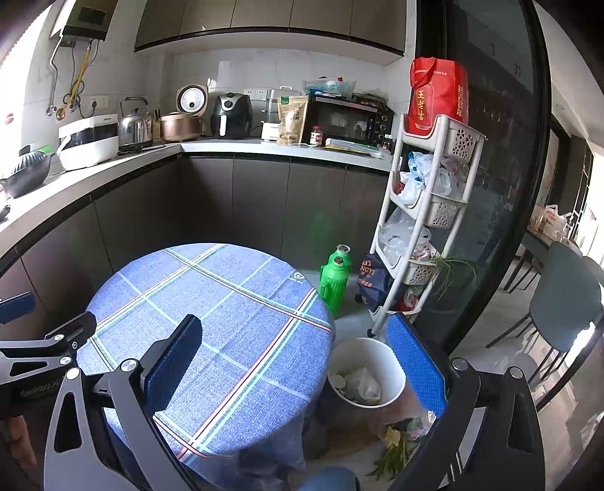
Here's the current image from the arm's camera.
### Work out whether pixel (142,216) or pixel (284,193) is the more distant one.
Pixel (284,193), by depth.

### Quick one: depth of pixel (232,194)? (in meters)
1.24 m or so.

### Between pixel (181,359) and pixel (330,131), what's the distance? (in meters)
approx 1.53 m

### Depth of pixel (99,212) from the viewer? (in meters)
Roughly 0.56 m.

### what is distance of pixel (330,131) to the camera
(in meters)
Close to 1.33 m.

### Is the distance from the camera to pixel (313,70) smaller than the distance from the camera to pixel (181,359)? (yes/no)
no

